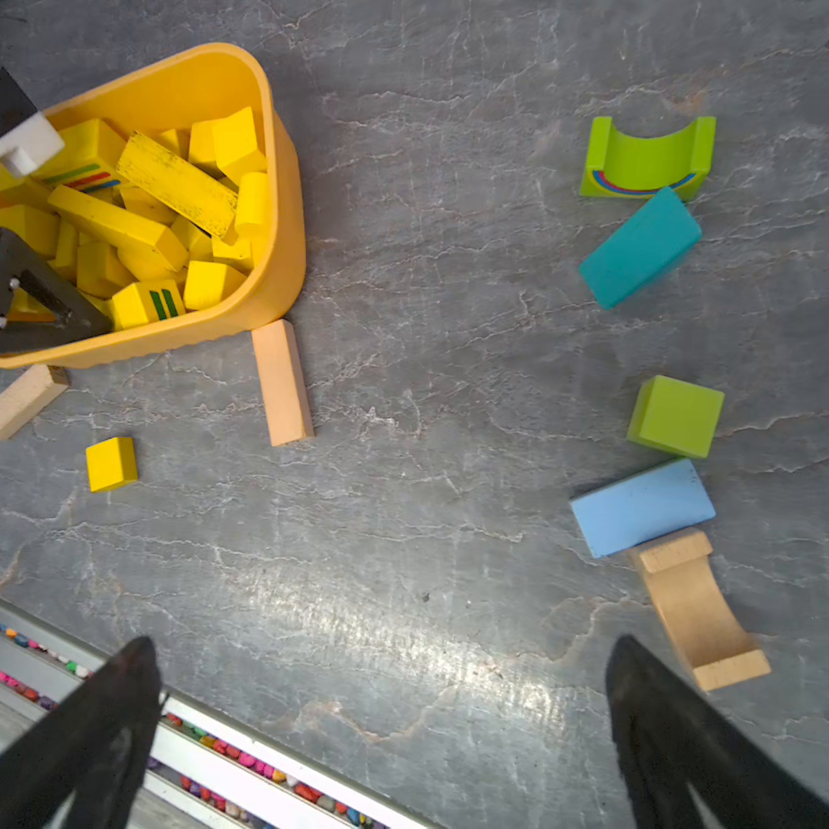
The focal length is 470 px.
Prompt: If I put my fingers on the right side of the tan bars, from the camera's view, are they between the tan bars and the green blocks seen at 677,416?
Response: yes

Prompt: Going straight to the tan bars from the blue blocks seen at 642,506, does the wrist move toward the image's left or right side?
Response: left

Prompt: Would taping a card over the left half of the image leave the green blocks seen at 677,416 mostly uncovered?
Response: yes

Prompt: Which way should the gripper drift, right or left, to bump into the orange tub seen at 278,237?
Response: left

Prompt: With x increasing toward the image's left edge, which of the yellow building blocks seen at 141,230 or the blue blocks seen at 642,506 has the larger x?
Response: the yellow building blocks

